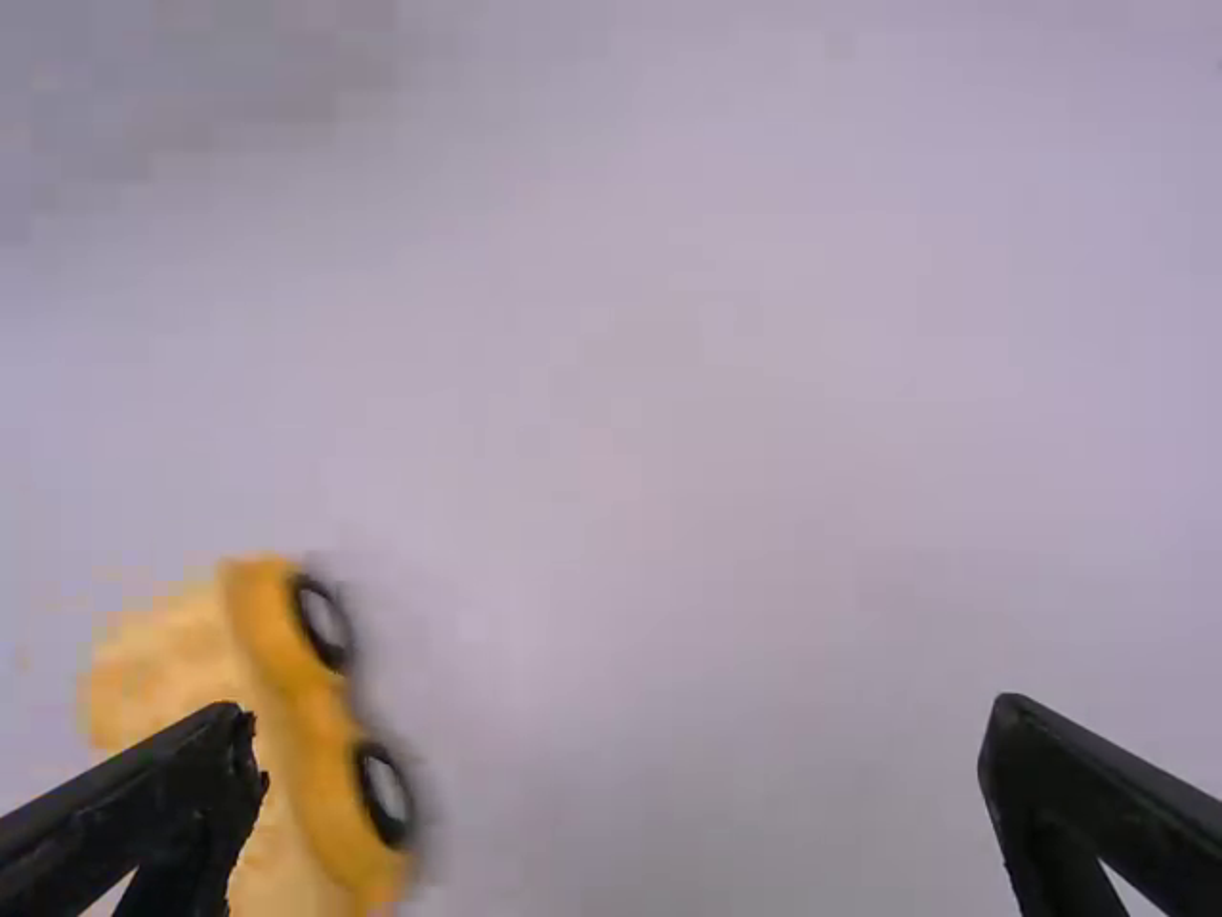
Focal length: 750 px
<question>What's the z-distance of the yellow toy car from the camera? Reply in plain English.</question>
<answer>0.168 metres.</answer>
